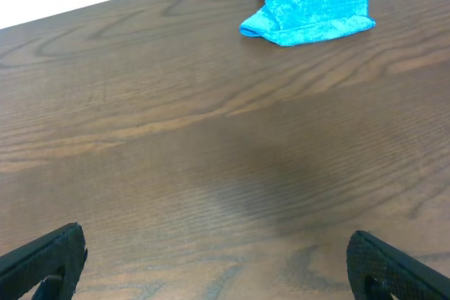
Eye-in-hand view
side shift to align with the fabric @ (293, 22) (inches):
4.5 right
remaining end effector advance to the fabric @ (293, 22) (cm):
37.9
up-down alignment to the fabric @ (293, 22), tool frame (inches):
3.0 up
